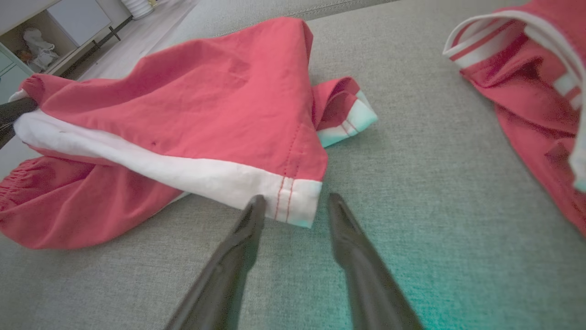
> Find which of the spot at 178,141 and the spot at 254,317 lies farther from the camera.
spot at 178,141
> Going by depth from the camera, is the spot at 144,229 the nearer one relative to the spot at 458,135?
Nope
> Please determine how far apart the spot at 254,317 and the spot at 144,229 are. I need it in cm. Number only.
10.0
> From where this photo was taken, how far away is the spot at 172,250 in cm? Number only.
13.8
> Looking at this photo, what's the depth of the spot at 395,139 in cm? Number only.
13.6
